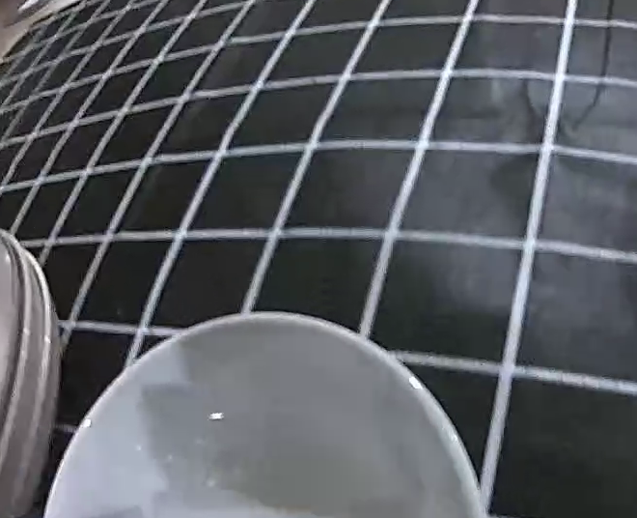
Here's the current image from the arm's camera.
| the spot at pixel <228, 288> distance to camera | 23.6 centimetres. |
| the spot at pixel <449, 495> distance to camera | 10.7 centimetres. |
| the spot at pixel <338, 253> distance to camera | 22.4 centimetres. |
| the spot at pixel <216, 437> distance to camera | 15.1 centimetres. |
